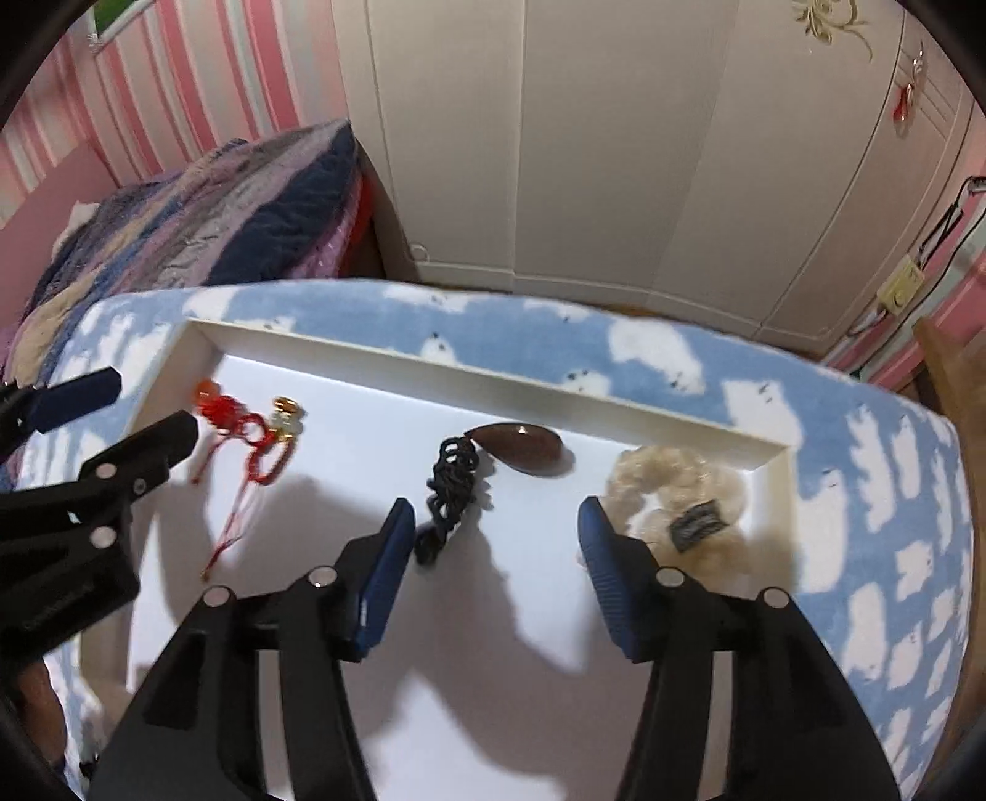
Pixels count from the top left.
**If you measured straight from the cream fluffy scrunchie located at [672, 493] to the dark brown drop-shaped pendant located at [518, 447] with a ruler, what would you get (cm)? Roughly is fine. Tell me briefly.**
About 7 centimetres, straight-line.

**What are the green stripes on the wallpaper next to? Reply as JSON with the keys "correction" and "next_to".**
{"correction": "The wallpaper stripes are pink and white, not green", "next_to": "a pale wardrobe or cabinet"}

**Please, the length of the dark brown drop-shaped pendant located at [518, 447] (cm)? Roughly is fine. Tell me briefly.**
5 centimetres, roughly.

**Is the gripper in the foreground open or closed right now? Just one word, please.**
Open

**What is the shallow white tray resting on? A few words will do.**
A blue and white patterned cloth

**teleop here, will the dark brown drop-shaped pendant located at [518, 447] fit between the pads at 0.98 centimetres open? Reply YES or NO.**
NO.

